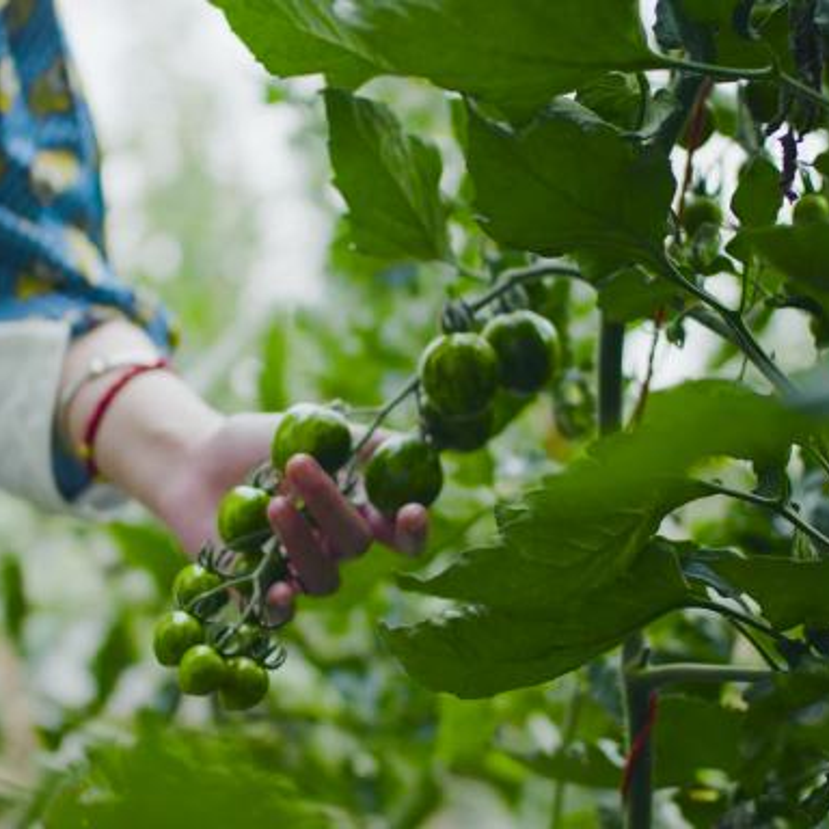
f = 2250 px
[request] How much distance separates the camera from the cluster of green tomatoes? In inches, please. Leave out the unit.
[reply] 37.1
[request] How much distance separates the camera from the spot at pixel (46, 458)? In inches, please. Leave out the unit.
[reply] 52.9
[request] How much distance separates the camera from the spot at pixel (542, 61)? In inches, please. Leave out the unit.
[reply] 29.0
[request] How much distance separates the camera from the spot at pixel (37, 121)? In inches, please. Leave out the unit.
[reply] 55.7
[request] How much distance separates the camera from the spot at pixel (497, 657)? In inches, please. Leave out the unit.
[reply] 31.3
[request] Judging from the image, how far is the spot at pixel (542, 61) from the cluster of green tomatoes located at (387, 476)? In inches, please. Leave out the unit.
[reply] 10.1
